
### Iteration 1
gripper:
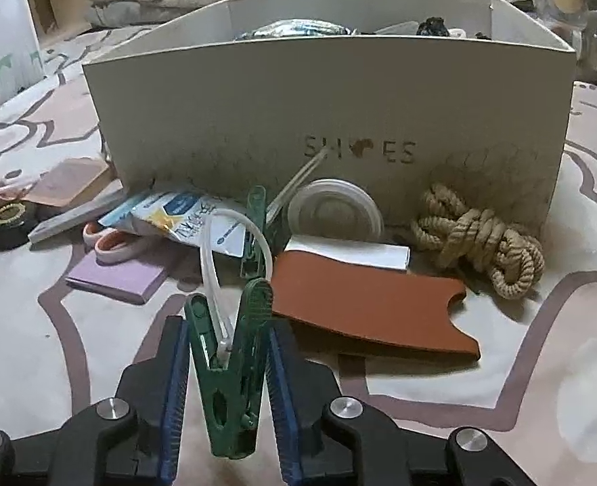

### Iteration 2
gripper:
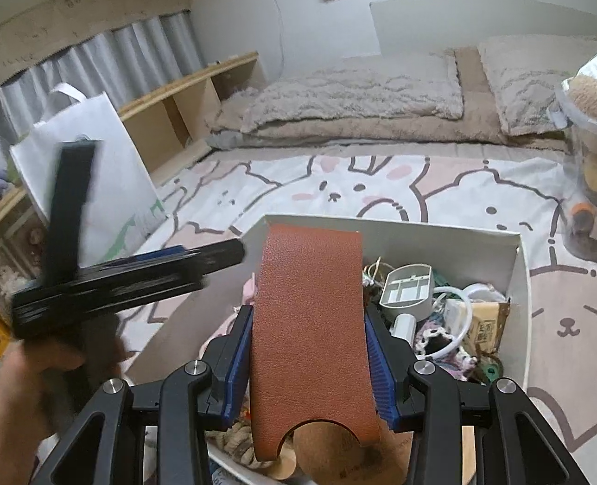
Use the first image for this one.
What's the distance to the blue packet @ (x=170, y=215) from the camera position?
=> 9.3 inches
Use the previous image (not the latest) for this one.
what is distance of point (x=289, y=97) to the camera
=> 8.7 inches
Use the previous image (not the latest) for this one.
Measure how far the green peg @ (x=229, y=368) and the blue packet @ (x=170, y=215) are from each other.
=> 5.9 inches
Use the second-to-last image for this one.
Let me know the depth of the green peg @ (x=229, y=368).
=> 4.2 inches
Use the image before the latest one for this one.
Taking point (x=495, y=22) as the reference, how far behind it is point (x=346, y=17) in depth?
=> 2.3 inches
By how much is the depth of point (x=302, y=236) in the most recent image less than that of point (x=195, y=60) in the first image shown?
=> 3.5 inches
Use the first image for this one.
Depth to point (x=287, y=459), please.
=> 3.0 inches
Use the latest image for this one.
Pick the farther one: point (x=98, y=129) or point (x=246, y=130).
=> Point (x=246, y=130)
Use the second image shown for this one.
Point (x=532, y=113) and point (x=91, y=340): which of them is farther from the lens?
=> Point (x=532, y=113)
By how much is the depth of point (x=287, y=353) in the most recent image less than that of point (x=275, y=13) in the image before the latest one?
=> 12.8 inches
